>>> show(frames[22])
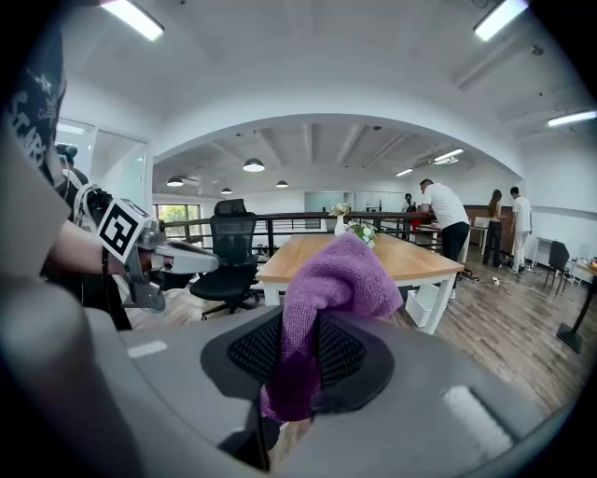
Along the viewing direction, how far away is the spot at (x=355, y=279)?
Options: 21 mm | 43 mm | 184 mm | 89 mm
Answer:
89 mm
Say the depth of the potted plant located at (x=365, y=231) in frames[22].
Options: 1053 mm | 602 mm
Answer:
602 mm
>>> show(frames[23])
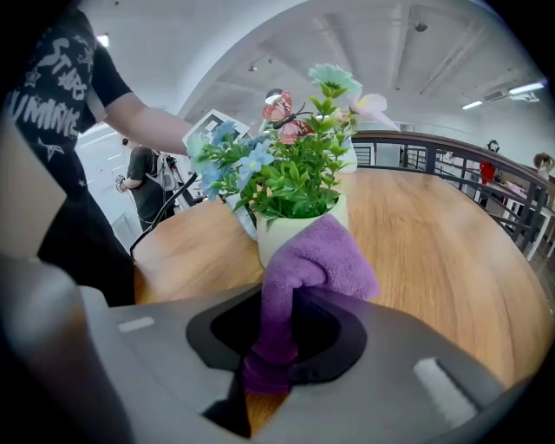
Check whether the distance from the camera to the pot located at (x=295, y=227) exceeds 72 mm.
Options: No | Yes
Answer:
Yes
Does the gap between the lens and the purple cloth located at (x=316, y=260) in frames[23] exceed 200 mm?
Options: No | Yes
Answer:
No
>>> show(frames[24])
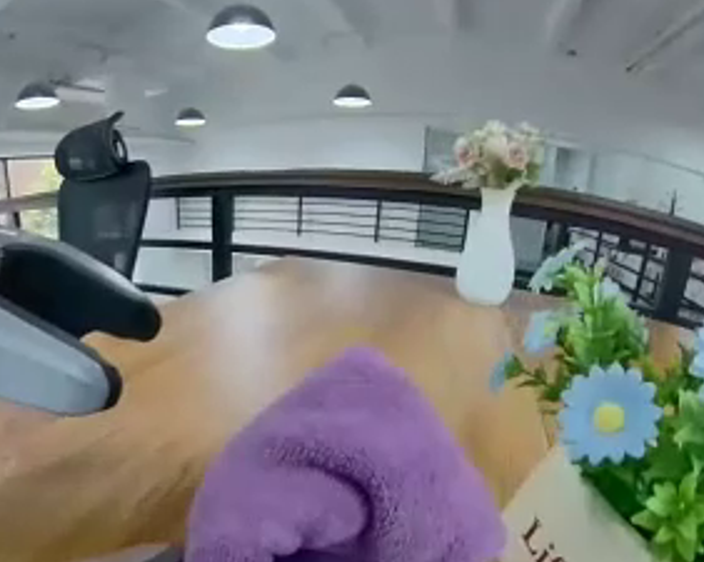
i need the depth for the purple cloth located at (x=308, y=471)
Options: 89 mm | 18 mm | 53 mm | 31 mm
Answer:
89 mm
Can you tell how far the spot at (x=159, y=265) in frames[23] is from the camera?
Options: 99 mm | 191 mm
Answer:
191 mm
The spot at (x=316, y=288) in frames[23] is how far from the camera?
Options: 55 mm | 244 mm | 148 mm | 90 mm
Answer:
90 mm
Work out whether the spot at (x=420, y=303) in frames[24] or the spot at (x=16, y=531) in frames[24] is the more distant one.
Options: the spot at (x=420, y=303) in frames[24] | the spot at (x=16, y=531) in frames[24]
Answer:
the spot at (x=420, y=303) in frames[24]
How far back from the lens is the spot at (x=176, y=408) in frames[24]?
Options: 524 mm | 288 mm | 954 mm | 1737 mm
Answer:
288 mm
